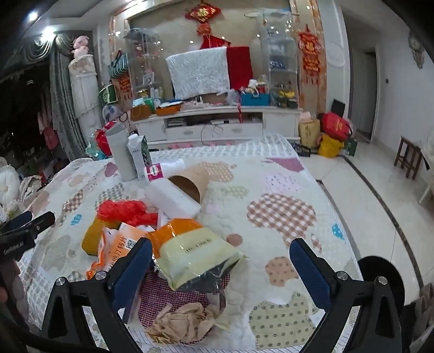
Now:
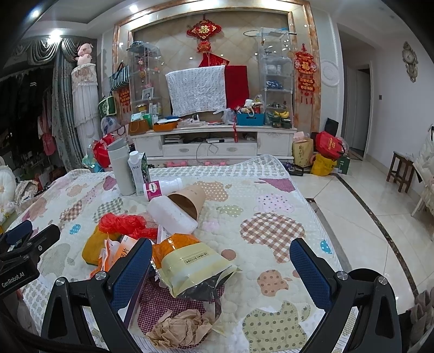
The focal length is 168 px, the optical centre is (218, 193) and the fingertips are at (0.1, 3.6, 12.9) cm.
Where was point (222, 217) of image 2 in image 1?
[228, 199]
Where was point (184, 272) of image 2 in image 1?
[184, 262]
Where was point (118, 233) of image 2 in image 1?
[117, 220]
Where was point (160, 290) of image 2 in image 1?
[161, 280]
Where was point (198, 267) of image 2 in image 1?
[200, 256]
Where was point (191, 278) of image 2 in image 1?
[192, 269]
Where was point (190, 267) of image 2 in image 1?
[190, 256]
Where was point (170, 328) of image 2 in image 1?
[170, 324]
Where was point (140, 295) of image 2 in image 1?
[140, 286]
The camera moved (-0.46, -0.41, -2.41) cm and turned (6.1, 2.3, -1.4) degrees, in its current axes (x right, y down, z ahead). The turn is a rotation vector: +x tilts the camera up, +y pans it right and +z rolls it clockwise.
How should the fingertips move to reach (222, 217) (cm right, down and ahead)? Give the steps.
Match in image 1: (228, 199)
Lens distortion: small
Corrected for the turn = (228, 199) rotated by (-6.1, -2.3, 1.4) degrees = (221, 217)
Shift in x = 221 − 222 = -1 px, too small to triangulate
Depth ≈ 36.3 cm
Right of the camera ≈ 1.0 cm
Down from the camera ≈ 5.3 cm
From the fingertips = (right, down, depth) − fingertips = (1.0, 5.3, 36.3) − (0.1, 3.6, 12.9) = (0.9, 1.7, 23.4) cm
If I closed now, would that point be between the fingertips? no
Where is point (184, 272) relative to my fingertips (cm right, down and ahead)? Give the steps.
Match in image 1: (184, 262)
Lens distortion: too large to triangulate
Depth ≈ 17.1 cm
Right of the camera ≈ -3.8 cm
Down from the camera ≈ 8.9 cm
From the fingertips = (right, down, depth) − fingertips = (-3.8, 8.9, 17.1) − (0.1, 3.6, 12.9) = (-3.9, 5.3, 4.2) cm
If I closed now, would that point be between the fingertips? no
